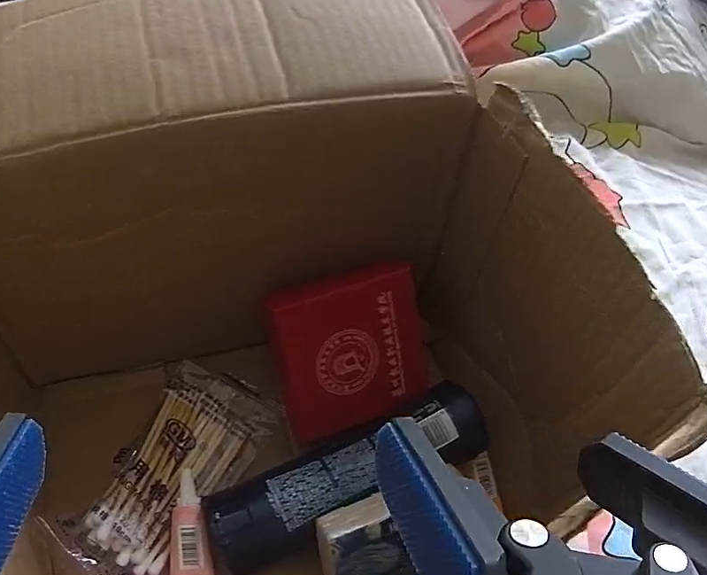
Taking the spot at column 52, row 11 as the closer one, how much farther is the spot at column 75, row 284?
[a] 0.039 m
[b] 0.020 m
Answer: a
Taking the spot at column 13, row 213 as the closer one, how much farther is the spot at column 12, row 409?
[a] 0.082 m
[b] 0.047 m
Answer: b
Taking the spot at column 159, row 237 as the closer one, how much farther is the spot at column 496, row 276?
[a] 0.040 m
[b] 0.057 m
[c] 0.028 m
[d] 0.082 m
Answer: a
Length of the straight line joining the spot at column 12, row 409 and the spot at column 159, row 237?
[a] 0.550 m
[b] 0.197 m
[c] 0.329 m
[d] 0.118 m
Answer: d
